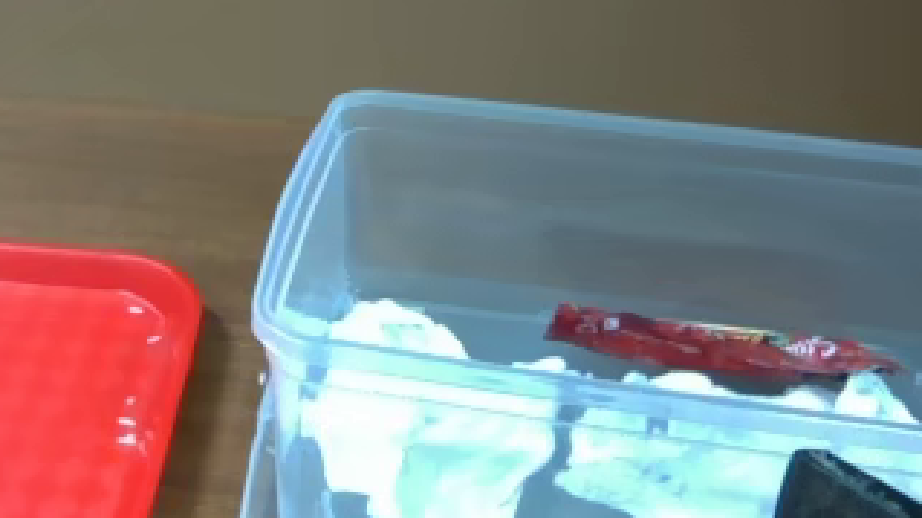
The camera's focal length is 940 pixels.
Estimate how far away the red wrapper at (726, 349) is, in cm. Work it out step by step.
True span ≈ 13.7 cm
Endpoints: (551, 327), (892, 371)
Span in pixels = √((892 − 551)² + (371 − 327)²) = 344 px
Depth = focal length × true span ÷ span in pixels = 940 × 13.7 ÷ 344 = 37.4 cm
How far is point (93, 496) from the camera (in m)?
0.33
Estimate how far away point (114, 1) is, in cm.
61.1
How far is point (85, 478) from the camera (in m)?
0.34
